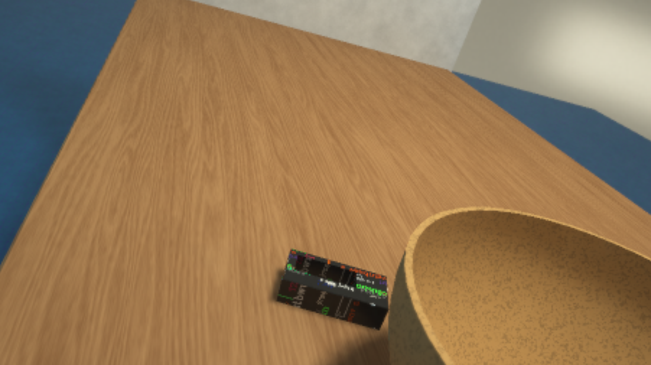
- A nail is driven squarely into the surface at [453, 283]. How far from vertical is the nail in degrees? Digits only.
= 62
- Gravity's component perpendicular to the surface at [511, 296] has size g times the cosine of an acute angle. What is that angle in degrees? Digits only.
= 56
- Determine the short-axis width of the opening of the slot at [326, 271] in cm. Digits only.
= 1.7
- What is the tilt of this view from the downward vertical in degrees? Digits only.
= 66
